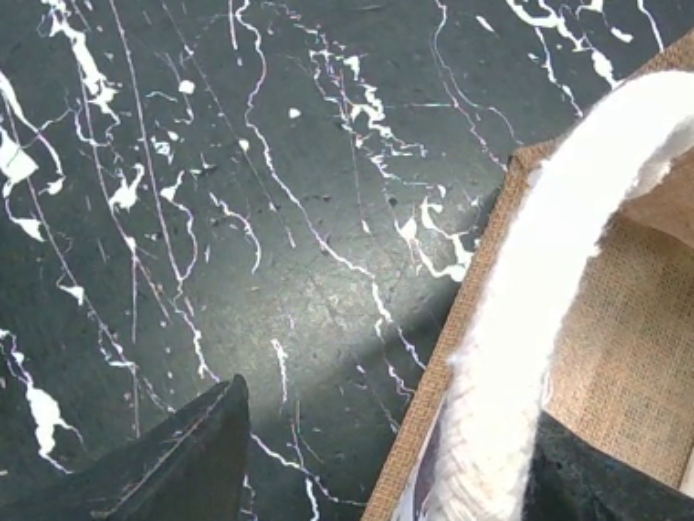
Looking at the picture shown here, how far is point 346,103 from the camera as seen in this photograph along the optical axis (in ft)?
1.089

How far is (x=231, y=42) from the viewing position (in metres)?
0.332

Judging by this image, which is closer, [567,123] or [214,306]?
[214,306]

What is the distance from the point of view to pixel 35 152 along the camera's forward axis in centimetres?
31.5

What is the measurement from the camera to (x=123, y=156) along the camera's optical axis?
12.51 inches

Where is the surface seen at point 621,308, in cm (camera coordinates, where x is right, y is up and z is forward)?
(12.6, -2.2, 32.1)

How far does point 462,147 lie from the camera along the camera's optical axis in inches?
13.12

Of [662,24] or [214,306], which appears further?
[662,24]

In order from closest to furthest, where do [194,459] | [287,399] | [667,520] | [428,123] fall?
[667,520], [194,459], [287,399], [428,123]

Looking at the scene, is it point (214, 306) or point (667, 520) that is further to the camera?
point (214, 306)

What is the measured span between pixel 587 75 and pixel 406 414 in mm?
183

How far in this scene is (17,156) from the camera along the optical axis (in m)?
0.314

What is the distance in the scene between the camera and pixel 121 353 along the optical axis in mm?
303

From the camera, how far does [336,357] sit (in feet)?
1.020

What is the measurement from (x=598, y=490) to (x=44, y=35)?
1.030 feet

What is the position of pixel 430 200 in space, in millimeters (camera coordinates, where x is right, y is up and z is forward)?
(38, 27, 327)

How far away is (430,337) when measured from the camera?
0.316 m

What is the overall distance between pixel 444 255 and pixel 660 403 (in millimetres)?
120

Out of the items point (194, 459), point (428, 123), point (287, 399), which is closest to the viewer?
point (194, 459)

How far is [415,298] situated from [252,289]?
0.235 feet

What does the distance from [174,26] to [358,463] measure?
210mm

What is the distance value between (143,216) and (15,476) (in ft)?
0.390

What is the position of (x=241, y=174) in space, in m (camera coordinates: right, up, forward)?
(-0.046, 0.037, 0.321)
